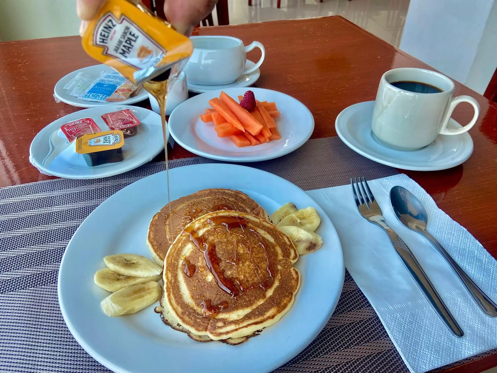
**Question:** I want to know how far the white coffee cup near 415,109 is from the camera.
[a] 46.9 centimetres
[b] 31.5 centimetres
[c] 104.0 centimetres
[d] 69.8 centimetres
**Answer:** a

**Question:** How distant is the white coffee cup near 415,109 from the empty white cup near 219,60?
[a] 59.1 centimetres
[b] 128.7 centimetres
[c] 12.5 centimetres
[d] 27.1 centimetres
**Answer:** d

**Question:** Is it the case that the golden brown pancake near 228,276 is closer to the camera than the empty white cup near 219,60?
[a] No
[b] Yes
**Answer:** b

**Question:** So how far away from us is the white saucer near 224,148 in this picture?
[a] 52.1 centimetres
[b] 26.5 centimetres
**Answer:** a

**Question:** Is the silver fork nearer the camera than the point at 2,131, or is it the reverse?
[a] the silver fork
[b] the point at 2,131
**Answer:** a

